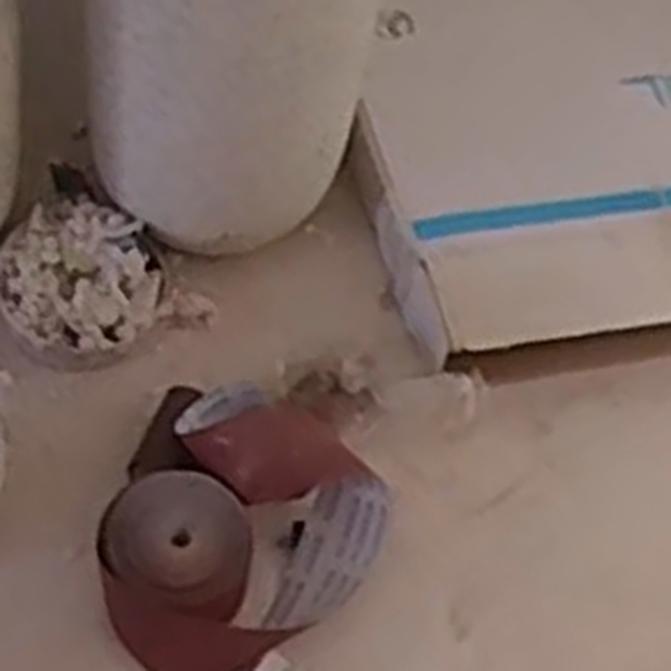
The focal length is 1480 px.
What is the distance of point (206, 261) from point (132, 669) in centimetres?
51.6

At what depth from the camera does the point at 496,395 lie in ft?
5.84

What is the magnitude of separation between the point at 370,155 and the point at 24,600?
2.192 feet

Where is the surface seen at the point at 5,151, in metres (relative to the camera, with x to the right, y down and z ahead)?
(-0.351, -0.196, 1.550)

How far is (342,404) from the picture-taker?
171.0cm

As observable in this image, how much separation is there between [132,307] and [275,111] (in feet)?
0.99

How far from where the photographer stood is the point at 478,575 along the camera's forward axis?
1.68 meters

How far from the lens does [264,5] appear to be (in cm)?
147.5

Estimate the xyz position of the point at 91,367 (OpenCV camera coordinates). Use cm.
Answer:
(-28.7, 3.8, 172.3)

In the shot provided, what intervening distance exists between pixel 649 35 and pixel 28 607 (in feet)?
3.54

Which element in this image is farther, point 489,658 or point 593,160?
point 593,160

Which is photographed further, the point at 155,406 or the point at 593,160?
the point at 593,160

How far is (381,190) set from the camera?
1811 millimetres

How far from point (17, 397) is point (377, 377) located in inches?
16.53

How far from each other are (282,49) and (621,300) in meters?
0.57

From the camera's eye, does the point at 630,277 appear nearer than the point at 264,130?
No

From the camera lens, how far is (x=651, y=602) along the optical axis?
1.72 meters

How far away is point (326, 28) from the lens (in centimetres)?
154.8

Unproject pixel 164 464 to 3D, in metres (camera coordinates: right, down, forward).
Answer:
(-0.190, 0.144, 1.640)

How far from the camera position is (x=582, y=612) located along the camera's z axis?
1.69 m

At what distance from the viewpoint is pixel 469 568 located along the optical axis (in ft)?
5.53
